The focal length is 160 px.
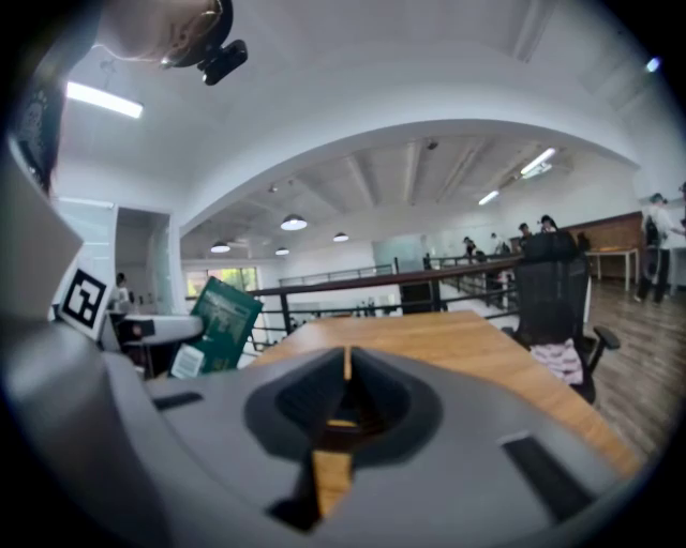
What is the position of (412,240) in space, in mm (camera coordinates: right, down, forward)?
(2571, -1111, 6259)

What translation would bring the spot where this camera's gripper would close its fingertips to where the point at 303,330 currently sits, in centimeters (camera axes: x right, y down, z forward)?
(-25.1, 30.8, 76.5)

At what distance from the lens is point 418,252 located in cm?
620.0

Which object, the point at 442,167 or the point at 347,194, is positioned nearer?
the point at 442,167

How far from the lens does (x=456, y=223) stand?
5.542m

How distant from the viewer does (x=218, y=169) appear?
1642 millimetres

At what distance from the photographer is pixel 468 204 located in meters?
5.343

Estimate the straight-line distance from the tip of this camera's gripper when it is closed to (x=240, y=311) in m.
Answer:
0.166

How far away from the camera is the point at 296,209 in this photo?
5475 mm

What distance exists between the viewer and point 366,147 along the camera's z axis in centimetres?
124.6

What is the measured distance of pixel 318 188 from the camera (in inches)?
180.74

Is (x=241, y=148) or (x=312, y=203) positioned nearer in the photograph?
(x=241, y=148)

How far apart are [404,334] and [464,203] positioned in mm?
7066

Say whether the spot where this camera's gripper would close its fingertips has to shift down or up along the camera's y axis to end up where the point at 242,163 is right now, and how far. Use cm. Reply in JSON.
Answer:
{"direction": "up", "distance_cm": 126.5}

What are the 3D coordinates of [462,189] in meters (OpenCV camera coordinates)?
(4.096, -2.804, 4.776)

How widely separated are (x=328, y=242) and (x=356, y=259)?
1.461 meters

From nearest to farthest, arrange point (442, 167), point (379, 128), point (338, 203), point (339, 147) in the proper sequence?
point (379, 128) → point (339, 147) → point (442, 167) → point (338, 203)

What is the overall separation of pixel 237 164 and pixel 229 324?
2211 millimetres

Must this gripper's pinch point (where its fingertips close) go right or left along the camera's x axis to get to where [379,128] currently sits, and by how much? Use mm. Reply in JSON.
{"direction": "right", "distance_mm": 254}

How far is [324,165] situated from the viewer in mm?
3557

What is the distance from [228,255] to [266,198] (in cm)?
276.6

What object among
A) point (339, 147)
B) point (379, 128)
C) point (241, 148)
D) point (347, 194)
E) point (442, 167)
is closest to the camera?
point (379, 128)

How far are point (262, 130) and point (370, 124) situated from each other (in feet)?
4.365

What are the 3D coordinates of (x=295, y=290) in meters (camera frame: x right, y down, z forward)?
(-0.467, 0.201, 1.355)

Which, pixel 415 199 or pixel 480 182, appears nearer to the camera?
pixel 480 182

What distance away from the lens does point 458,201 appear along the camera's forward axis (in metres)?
5.498

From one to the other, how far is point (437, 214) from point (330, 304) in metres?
5.810
